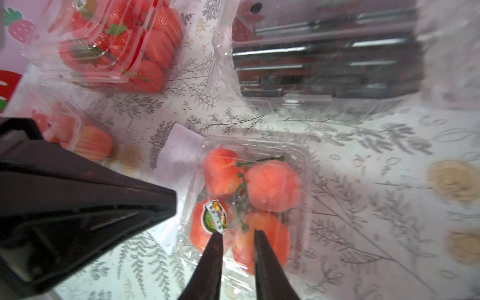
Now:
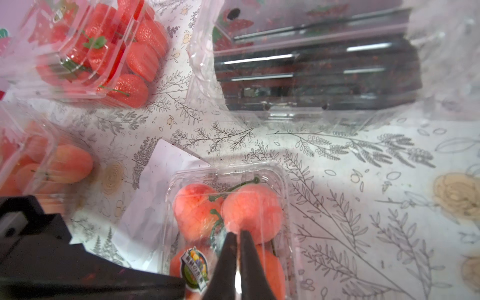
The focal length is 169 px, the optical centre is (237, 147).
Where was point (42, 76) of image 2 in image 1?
[64, 61]
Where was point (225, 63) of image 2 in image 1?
[245, 53]
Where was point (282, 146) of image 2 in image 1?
[291, 132]
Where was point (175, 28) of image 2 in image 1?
[189, 16]
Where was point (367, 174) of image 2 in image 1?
[369, 159]
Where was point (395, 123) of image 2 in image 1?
[399, 113]
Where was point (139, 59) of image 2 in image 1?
[156, 46]
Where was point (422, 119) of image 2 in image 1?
[423, 108]
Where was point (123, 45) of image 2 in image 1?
[144, 33]
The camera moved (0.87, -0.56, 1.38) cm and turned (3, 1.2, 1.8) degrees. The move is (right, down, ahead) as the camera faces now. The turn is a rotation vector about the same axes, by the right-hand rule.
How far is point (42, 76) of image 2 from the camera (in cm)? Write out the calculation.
Match in image 1: (64, 61)
Lens distortion: small, but non-square pixels can throw off triangulation
Depth by eye ≈ 22.0 cm
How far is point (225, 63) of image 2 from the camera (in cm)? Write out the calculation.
Match in image 1: (245, 53)
Lens distortion: small, but non-square pixels can throw off triangulation
Depth by eye ≈ 9.1 cm
